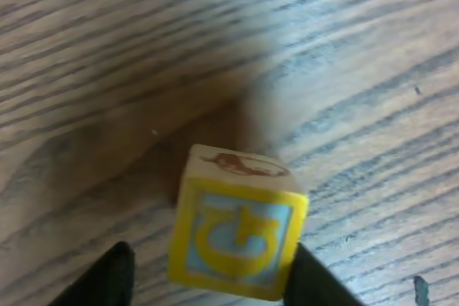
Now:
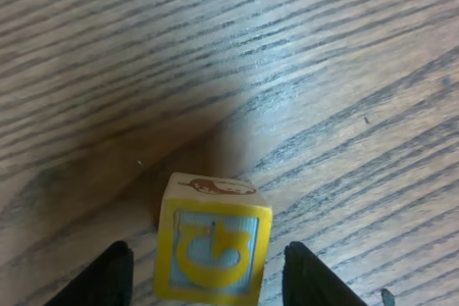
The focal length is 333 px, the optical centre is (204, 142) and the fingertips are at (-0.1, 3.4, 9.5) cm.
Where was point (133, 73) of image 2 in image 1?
[148, 31]
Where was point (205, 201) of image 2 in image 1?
[232, 183]
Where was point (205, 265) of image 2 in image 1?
[227, 252]
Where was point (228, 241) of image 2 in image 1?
[255, 228]
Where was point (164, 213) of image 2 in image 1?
[184, 193]
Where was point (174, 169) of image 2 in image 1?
[194, 140]
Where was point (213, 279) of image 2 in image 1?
[235, 267]
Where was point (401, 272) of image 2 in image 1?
[439, 260]
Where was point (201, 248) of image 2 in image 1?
[223, 234]
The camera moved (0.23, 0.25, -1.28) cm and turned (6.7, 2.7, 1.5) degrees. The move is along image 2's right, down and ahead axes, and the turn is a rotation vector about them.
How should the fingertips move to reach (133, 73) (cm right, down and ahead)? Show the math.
In image 1: (148, 31)
Lens distortion: small
Without the rotation = (148, 31) rotated by (-6.7, -2.7, -1.5) degrees = (131, 74)
Parallax in x = 131 − 133 = -2 px, too small to triangulate
Depth by eye ≈ 11.3 cm
Right of the camera = (x − centre x) × depth / focal length = (133 − 204) × 11.3 / 333 = -2.4 cm
Down from the camera = (y − centre y) × depth / focal length = (73 − 142) × 11.3 / 333 = -2.3 cm
Offset = (right, down, depth) − fingertips = (-2.4, -2.3, 11.3) − (-0.1, 3.4, 9.5) = (-2.3, -5.7, 1.8) cm
Would closing now pinch that exact spot? no
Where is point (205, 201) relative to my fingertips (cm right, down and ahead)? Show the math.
In image 1: (232, 183)
Lens distortion: small
Without the rotation = (232, 183) rotated by (-6.7, -2.7, -1.5) degrees = (218, 223)
Parallax in y = 223 − 201 = 22 px
Pixels from centre = 223 − 142 = 81 px
Depth = (focal length × move down − pixels from centre × move ahead) / parallax = (333 × 0.25 − 81 × (-1.28)) / 22 = (83.25 − (-103.68)) / 22 = 186.93 / 22 = 8.5 cm
Right of the camera = (x − centre x) × depth / focal length = (205 − 204) × 8.5 / 333 = 0.0 cm
Down from the camera = (y − centre y) × depth / focal length = (201 − 142) × 8.5 / 333 = 1.5 cm
Offset = (right, down, depth) − fingertips = (0.0, 1.5, 8.5) − (-0.1, 3.4, 9.5) = (0.1, -1.9, -1.0) cm
Would closing now pinch that exact spot? no
